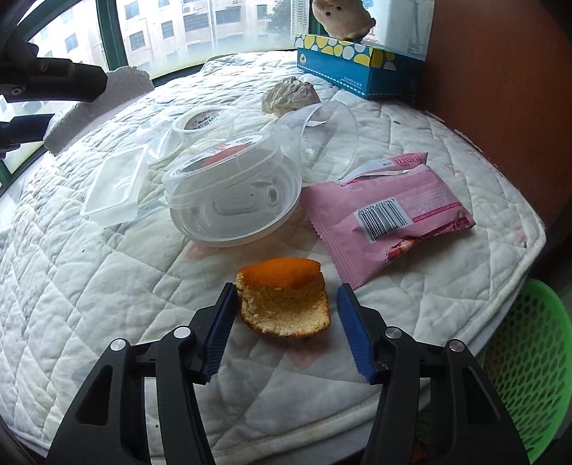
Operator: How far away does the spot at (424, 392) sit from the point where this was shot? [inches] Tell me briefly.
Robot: 3.4 inches or so.
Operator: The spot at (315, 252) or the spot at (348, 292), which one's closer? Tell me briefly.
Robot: Pretty sure it's the spot at (348, 292).
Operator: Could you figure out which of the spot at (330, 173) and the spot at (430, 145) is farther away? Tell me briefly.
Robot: My answer is the spot at (430, 145).
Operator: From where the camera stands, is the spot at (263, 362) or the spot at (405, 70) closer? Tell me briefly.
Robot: The spot at (263, 362) is closer.
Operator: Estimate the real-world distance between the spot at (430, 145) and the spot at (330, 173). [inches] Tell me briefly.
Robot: Roughly 5.9 inches.
